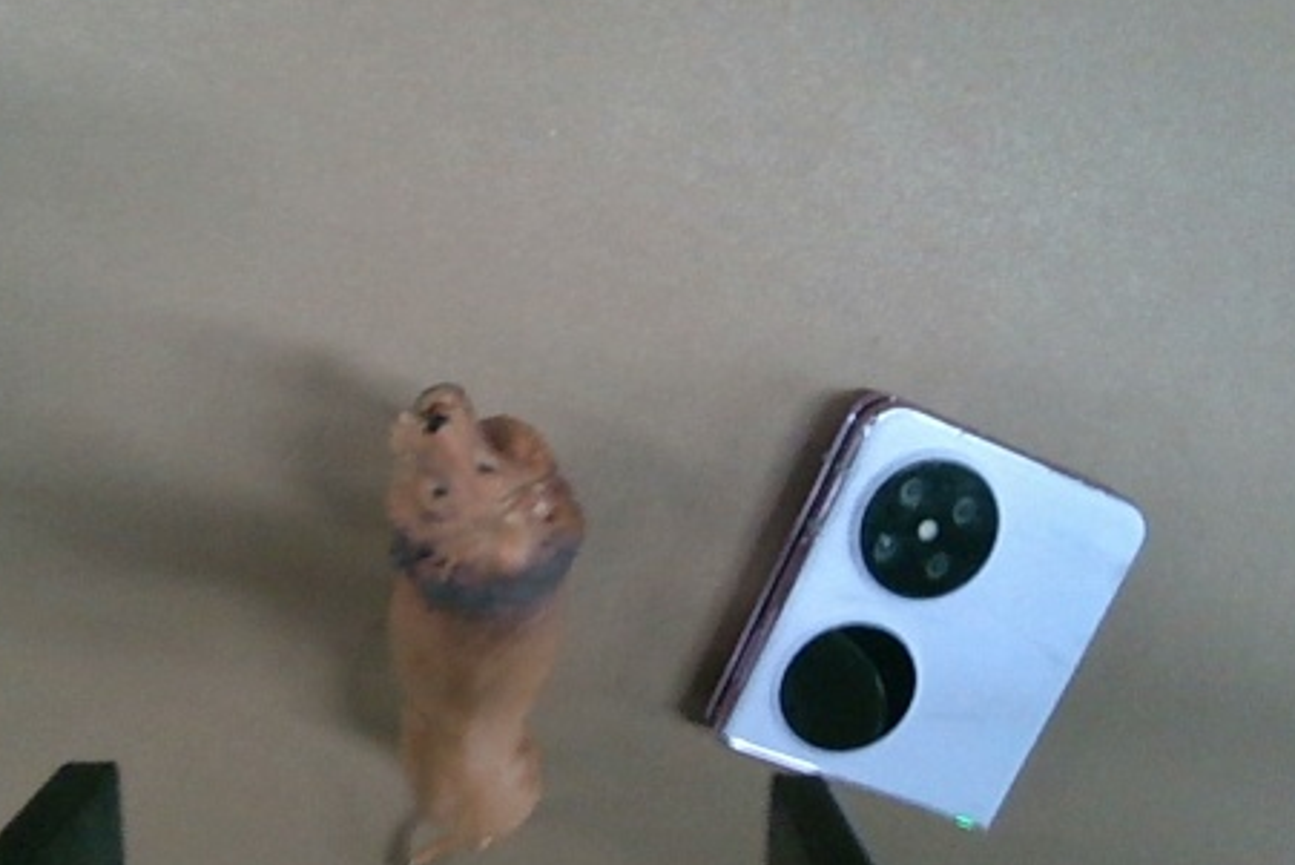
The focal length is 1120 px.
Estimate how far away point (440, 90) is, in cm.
21.9
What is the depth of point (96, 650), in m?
0.236
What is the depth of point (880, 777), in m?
0.239
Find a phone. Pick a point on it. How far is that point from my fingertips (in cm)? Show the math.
Where the fingertips would meet: pixel (447, 847), depth ~ 16.4 cm
Phone: pixel (951, 570), depth ~ 22.9 cm
Forward = object depth - fingertip depth = 22.9 - 16.4 = 6.5 cm
Right of the fingertips ~ 10.0 cm
Down from the fingertips ~ -3.2 cm
Total distance = sqrt(forward**2 + right**2 + down**2) = sqrt(6.5**2 + 10.0**2 + (-3.2)**2) = 12.3 cm
